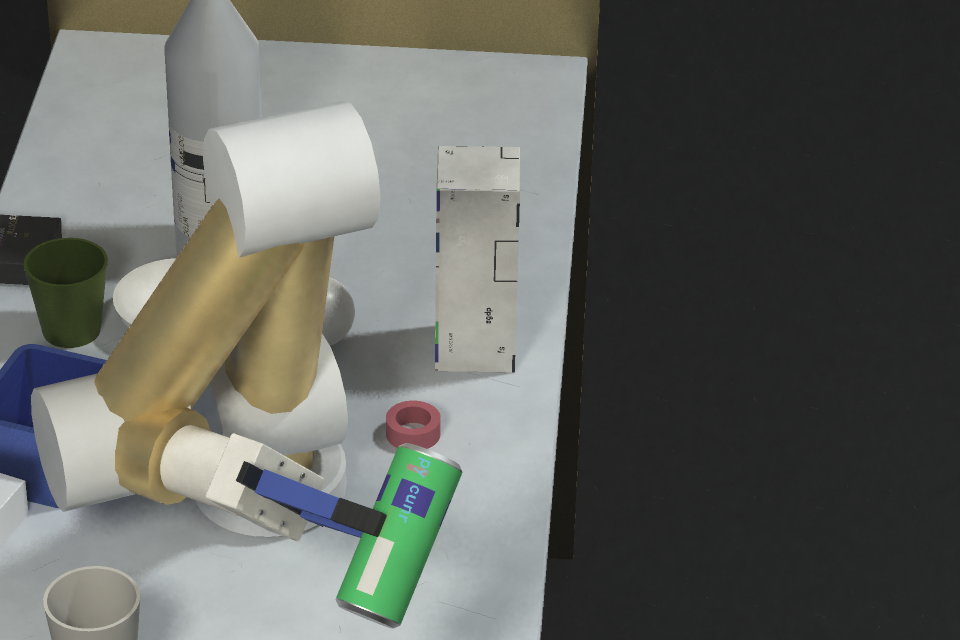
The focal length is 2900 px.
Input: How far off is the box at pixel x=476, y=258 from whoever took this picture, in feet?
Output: Roughly 8.6 ft from the viewpoint.
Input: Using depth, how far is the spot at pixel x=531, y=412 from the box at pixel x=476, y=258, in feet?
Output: It's about 0.5 ft.
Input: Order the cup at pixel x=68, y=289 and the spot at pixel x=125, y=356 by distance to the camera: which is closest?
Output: The spot at pixel x=125, y=356 is nearer the lens.
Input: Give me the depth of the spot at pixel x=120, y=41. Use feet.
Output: Looks like 10.4 ft.
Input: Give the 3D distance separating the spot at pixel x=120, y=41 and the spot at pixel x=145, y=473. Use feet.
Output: Looks like 3.2 ft.
